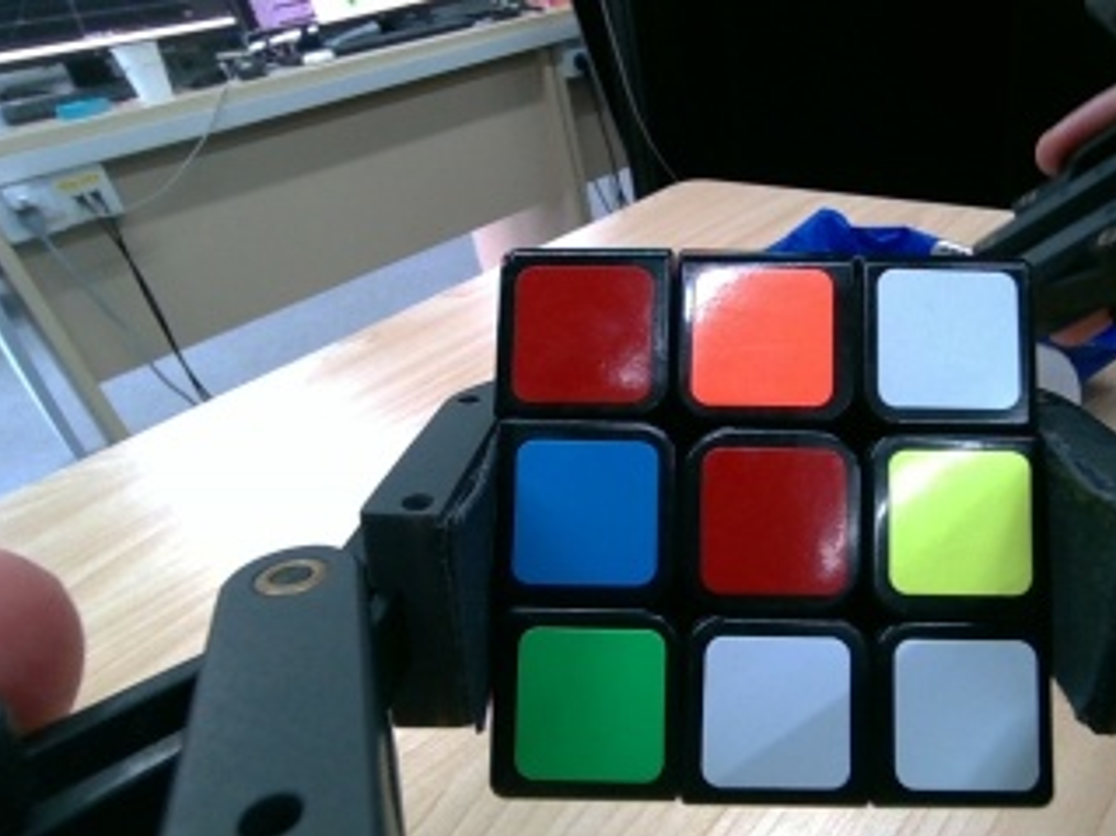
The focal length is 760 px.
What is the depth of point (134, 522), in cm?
35.3
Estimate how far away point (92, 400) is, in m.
1.36
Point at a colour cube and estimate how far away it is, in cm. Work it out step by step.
Location: (771, 564)
Edge pixels: (498, 526), (1040, 526)
Apparent span = 1040 − 498 = 542 px
Actual span ≈ 6.1 cm
Depth = focal length × actual span / apparent span = 760 × 6.1 / 542 = 8.6 cm
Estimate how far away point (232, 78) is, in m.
1.42
